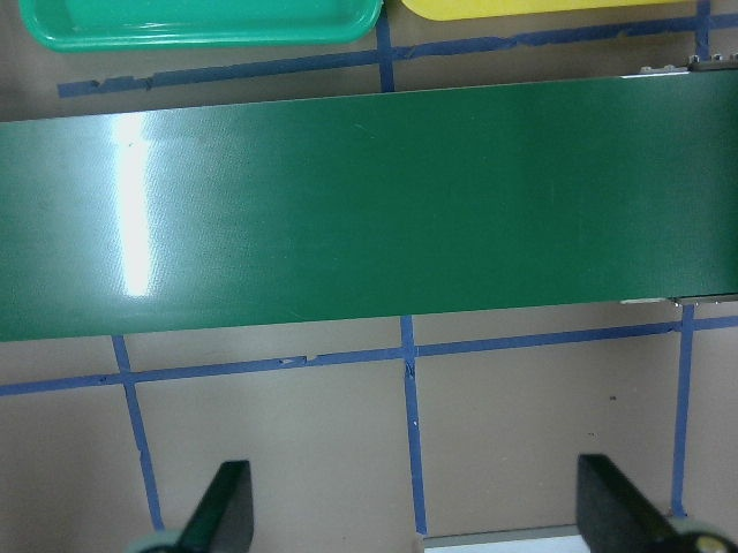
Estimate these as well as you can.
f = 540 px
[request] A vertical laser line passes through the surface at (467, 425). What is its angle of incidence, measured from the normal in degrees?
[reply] ~0°
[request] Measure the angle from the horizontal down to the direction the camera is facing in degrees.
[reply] ~75°
